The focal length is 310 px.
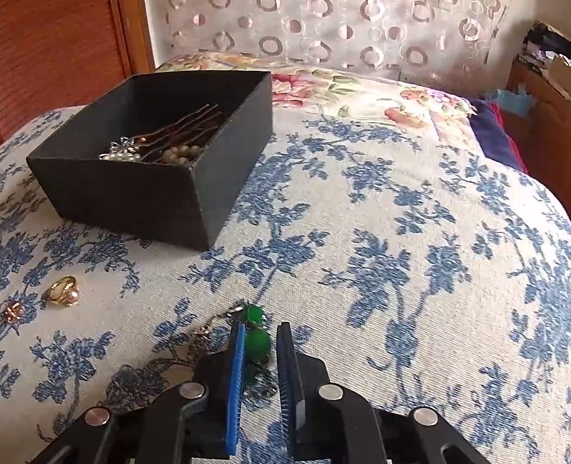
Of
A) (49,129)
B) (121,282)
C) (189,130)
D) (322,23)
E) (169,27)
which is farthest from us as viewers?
(169,27)

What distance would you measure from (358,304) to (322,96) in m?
0.989

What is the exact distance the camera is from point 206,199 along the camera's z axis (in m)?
0.141

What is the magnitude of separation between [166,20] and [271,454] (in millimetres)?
2420

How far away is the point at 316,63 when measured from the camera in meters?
1.801

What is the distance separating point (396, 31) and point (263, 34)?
2.768 feet

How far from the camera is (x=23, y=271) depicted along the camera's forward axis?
147mm

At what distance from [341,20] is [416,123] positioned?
3.811 feet

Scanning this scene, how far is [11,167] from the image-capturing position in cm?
23.8

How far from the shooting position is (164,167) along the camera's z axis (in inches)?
4.78

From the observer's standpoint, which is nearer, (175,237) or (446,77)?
(175,237)

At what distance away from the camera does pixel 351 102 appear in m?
0.971

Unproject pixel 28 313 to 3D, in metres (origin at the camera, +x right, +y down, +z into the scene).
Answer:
(-0.149, 0.045, 0.128)

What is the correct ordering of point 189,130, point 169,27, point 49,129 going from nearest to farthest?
point 189,130, point 49,129, point 169,27

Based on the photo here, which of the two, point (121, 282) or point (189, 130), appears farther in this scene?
point (189, 130)

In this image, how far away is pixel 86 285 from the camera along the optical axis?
0.144 meters

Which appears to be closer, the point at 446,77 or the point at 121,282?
the point at 121,282

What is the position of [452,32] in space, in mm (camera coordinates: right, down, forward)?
(1035, -1226, 1372)

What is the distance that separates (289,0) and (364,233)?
1.972 m

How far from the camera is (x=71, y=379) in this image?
0.352 feet

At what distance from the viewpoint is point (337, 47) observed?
1.695 meters

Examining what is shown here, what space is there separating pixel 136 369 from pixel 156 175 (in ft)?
0.288

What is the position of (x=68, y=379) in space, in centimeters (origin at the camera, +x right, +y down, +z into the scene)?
(-10.3, 6.9, 10.7)
